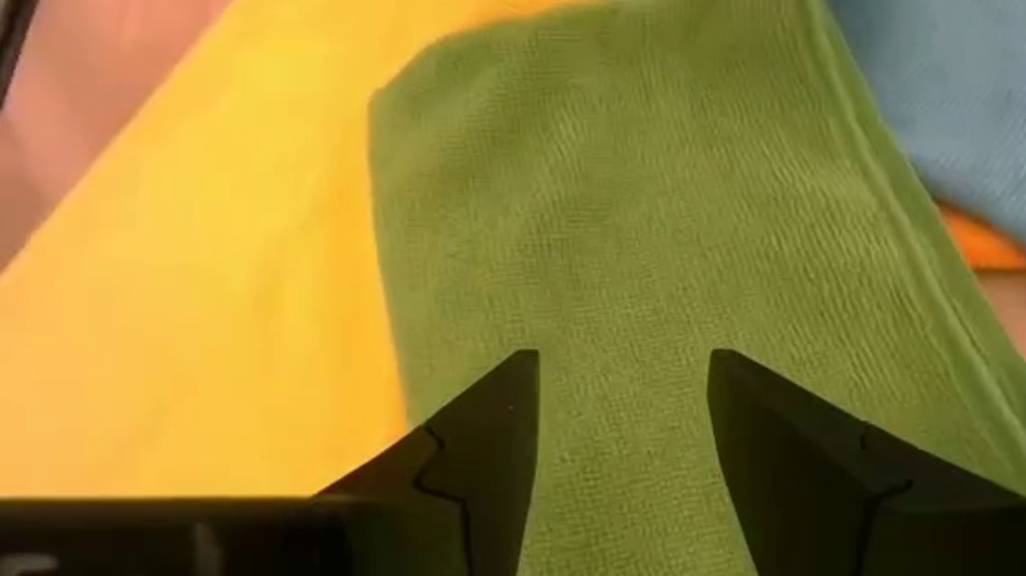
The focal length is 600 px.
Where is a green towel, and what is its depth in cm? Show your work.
Location: (651, 203)
Edges: (405, 381), (933, 207)
Apparent span = √((933 - 405)² + (381 - 207)²) = 556 px
Actual span ≈ 14.9 cm
Depth = focal length × actual span / apparent span = 600 × 14.9 / 556 = 16.1 cm
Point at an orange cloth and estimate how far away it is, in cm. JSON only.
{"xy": [198, 355], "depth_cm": 19.7}
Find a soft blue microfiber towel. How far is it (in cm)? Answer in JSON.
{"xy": [1006, 28], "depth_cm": 17.0}
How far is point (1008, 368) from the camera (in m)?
0.14
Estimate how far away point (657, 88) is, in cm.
18.1
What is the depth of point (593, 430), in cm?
15.5
